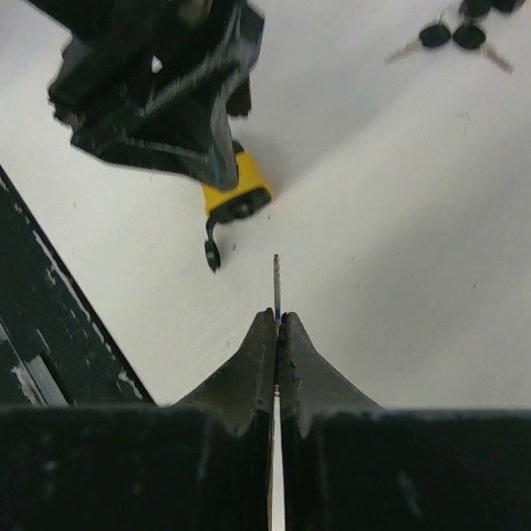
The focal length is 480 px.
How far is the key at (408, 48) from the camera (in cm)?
36.3
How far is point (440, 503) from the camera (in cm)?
3.1
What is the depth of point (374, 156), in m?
0.358
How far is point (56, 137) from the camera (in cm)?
41.4
